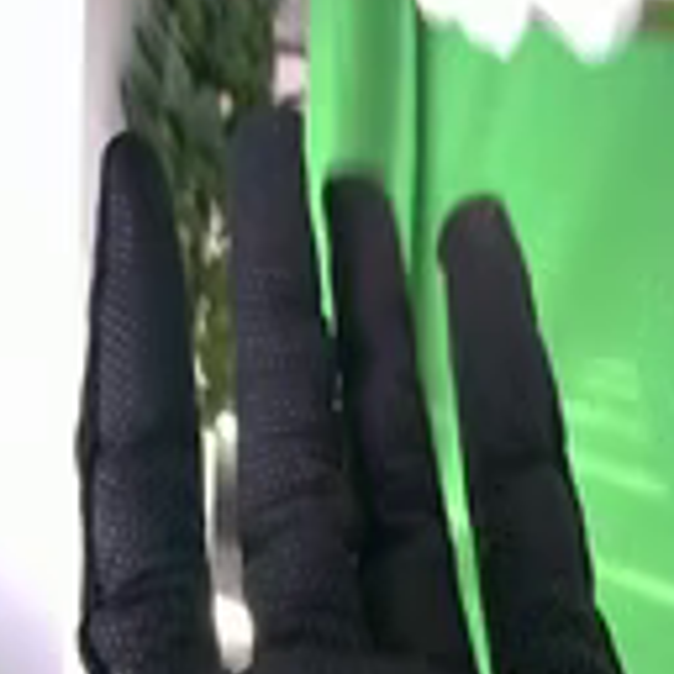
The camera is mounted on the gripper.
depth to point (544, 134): 110.7 cm
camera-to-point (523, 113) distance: 112.5 cm
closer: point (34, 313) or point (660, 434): Point (660, 434)
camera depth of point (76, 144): 262.3 cm
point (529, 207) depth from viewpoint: 112.6 cm
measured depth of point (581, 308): 108.0 cm
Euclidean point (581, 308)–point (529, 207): 14.7 cm
